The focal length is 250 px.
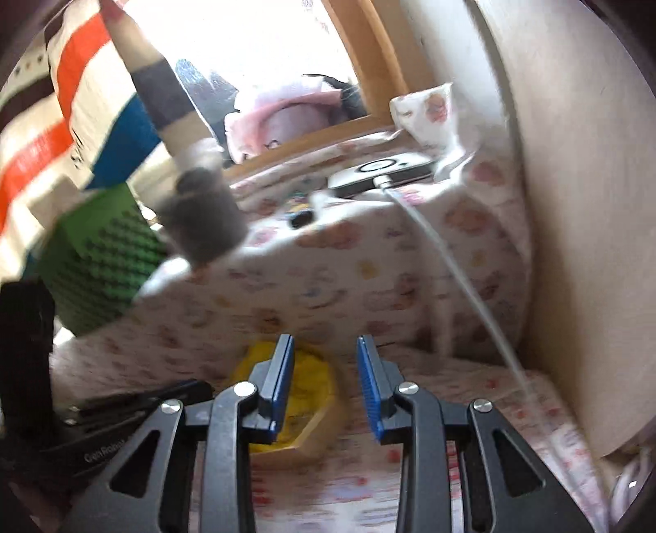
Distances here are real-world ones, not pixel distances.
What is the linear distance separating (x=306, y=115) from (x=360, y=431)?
0.391 metres

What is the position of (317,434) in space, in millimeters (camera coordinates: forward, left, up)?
(157, 7, -114)

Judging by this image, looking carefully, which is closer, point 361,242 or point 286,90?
point 361,242

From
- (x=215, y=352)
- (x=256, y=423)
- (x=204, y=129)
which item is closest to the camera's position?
(x=256, y=423)

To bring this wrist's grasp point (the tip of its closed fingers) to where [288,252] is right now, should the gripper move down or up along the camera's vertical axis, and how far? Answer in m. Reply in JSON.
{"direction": "up", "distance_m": 0.055}

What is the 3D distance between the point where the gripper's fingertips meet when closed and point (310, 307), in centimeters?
9.2

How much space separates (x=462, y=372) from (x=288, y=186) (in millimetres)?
267

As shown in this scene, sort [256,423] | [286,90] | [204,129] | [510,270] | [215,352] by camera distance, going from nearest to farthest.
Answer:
[256,423], [204,129], [510,270], [215,352], [286,90]

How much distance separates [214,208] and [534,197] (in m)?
0.273

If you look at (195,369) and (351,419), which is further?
(195,369)

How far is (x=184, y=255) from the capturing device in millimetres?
217

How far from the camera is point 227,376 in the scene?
27.9 centimetres

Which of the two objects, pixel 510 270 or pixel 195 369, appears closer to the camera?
pixel 510 270

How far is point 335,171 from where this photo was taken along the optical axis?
10.24 inches

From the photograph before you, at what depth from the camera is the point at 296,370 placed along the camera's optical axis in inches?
8.87

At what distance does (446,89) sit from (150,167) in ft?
0.856

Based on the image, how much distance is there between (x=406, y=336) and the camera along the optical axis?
0.250m

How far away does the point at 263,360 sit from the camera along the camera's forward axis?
226mm

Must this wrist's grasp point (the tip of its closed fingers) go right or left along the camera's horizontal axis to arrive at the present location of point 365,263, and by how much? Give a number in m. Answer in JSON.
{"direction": "right", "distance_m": 0.030}

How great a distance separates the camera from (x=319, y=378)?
0.671ft

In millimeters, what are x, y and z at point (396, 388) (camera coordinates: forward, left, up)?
(77, -24, -38)

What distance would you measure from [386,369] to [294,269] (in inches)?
4.84

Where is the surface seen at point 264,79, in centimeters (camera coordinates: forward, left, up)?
(27.7, 9.1, 28.9)

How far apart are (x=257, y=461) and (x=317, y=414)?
67mm

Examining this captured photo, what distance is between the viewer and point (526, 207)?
156mm

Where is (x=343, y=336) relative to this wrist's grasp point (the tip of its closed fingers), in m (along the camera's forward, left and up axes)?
(0.117, -0.016, -0.023)

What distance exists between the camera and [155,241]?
28.5 centimetres
